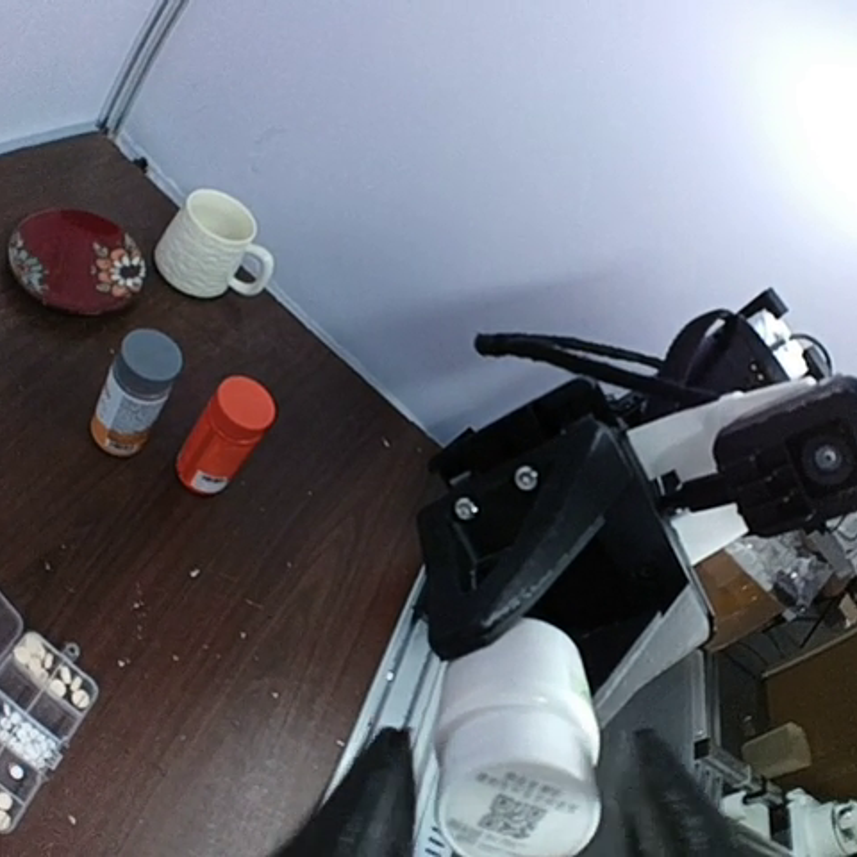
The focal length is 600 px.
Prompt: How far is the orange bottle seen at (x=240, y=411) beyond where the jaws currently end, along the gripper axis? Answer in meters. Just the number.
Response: 0.341

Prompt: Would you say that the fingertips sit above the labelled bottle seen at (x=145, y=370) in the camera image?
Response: no

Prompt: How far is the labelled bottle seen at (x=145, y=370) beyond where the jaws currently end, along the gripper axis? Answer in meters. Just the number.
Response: 0.307

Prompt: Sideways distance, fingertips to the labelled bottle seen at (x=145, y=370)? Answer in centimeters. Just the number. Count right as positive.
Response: -27.4

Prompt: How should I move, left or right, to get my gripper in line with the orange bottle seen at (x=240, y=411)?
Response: left

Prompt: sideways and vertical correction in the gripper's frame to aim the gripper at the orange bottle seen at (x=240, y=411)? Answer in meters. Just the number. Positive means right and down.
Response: (-0.216, 0.067)

